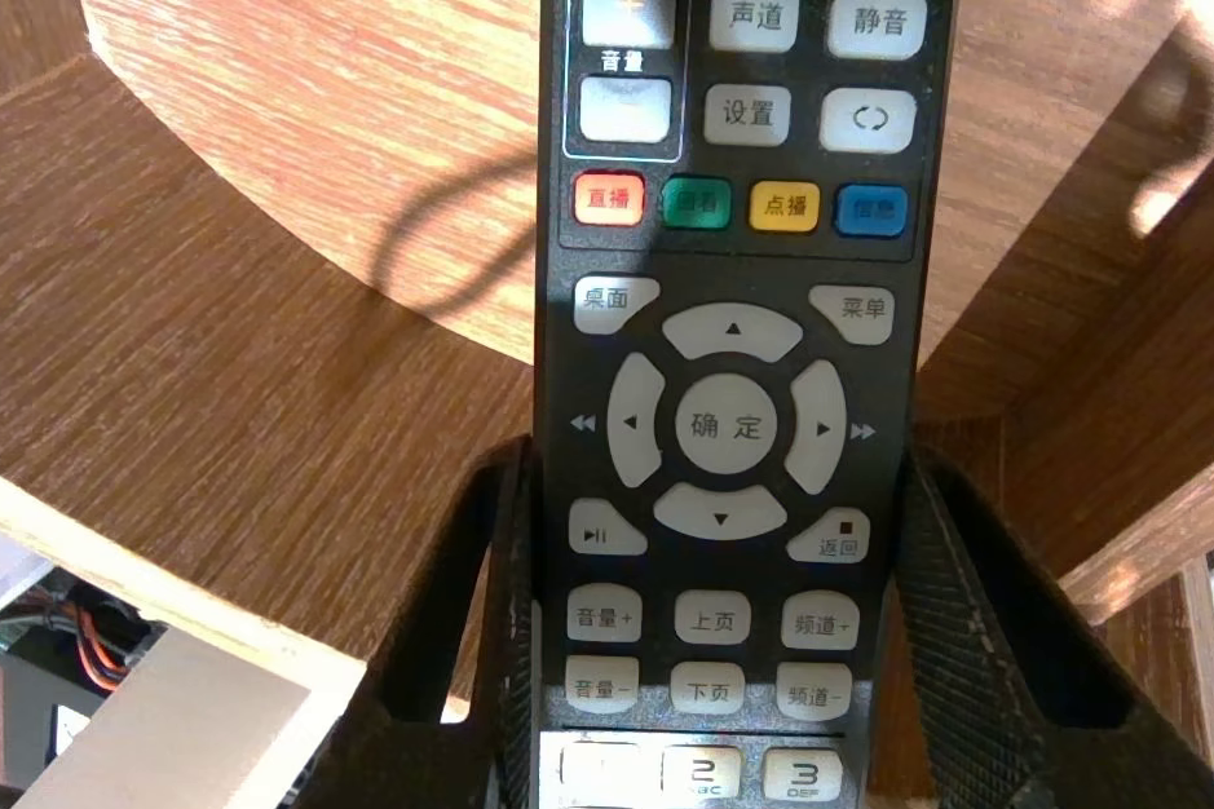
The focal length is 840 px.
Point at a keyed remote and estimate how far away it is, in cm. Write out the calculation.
Pixel: (734, 257)
Edges: (534, 450), (905, 468)
Apparent size = √((905 − 534)² + (468 − 450)²) = 371 px
Physical size ≈ 4.6 cm
Distance = focal length × physical size ÷ apparent size = 840 × 4.6 ÷ 371 = 10.4 cm
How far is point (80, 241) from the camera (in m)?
0.20
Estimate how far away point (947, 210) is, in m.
0.17
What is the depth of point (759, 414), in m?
0.10
